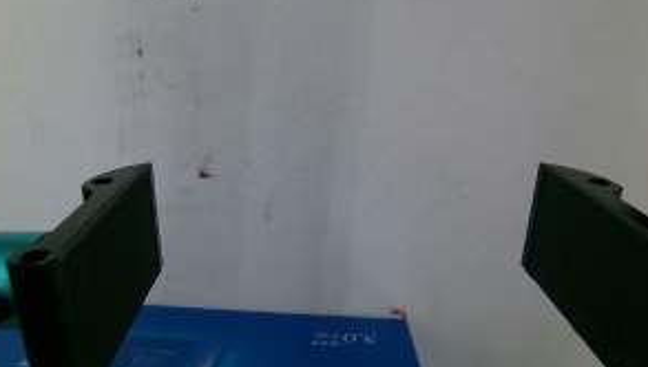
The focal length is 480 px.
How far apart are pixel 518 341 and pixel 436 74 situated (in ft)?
0.511

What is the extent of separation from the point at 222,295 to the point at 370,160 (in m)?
0.115

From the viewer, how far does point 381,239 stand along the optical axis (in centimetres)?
26.9

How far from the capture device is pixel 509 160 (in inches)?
10.32

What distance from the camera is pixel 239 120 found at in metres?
0.263

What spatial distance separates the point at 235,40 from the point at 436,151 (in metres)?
0.124

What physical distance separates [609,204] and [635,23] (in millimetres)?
217

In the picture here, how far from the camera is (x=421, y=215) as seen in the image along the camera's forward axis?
267 mm

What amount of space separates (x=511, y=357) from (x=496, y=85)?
0.152 meters

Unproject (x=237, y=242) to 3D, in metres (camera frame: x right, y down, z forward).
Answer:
(-0.049, 0.033, 0.272)

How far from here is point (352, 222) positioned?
0.880ft

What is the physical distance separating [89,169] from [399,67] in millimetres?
183

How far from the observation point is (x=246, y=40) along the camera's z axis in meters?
0.258

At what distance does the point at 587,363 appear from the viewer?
27.5cm

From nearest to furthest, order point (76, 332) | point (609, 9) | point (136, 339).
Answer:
point (76, 332), point (136, 339), point (609, 9)

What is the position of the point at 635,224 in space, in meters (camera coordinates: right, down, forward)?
(0.049, 0.006, 0.078)

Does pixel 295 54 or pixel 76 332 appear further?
pixel 295 54

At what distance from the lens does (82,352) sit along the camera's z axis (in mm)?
71

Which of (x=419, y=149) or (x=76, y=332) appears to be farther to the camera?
(x=419, y=149)

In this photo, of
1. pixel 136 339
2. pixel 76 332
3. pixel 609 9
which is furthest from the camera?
pixel 609 9

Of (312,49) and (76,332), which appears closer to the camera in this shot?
(76,332)

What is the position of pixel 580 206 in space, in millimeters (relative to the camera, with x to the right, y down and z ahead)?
(47, 4, 91)

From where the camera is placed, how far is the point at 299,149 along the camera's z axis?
0.264 meters
